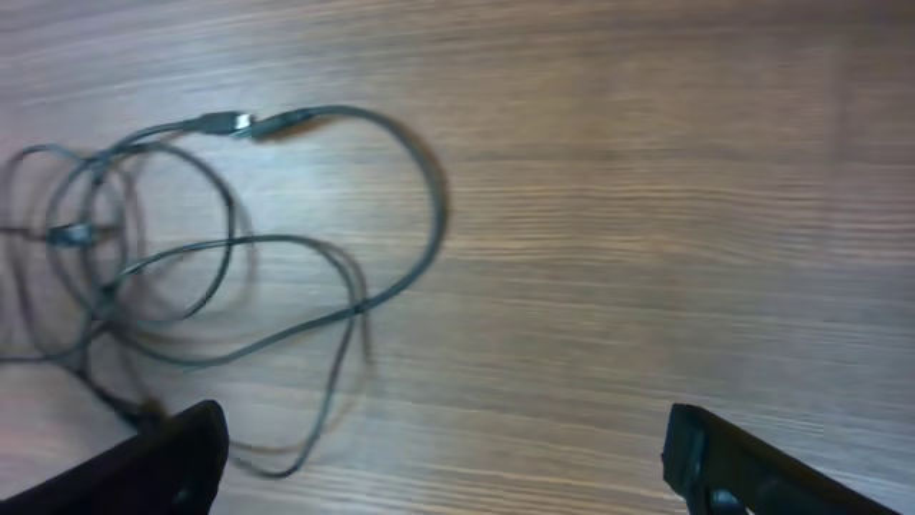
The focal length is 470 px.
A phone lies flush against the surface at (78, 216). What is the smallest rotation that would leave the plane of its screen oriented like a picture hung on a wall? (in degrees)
89 degrees
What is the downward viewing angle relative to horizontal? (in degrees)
77 degrees
